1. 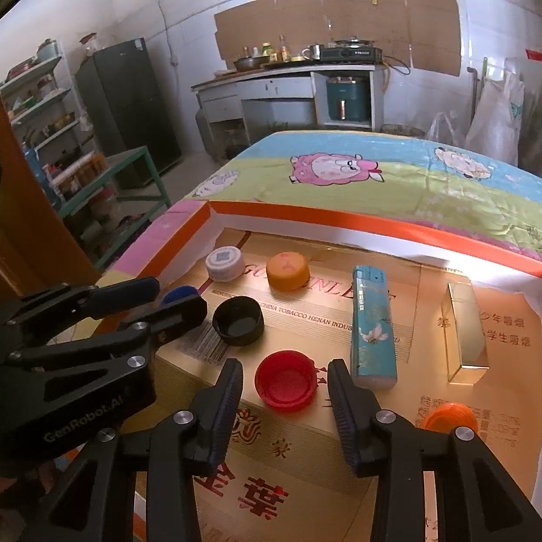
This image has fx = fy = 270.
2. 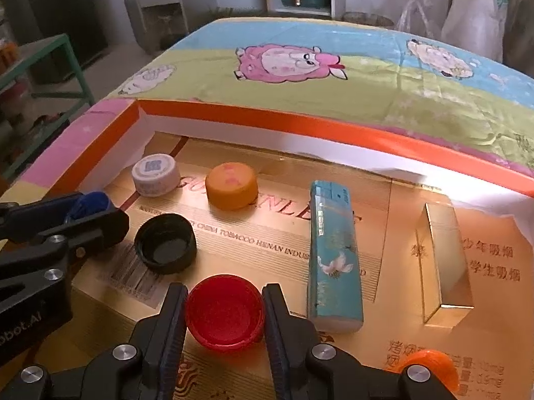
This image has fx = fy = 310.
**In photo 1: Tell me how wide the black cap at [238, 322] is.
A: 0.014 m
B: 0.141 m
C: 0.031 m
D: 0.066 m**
C

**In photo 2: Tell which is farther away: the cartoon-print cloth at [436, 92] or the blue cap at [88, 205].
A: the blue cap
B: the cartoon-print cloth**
B

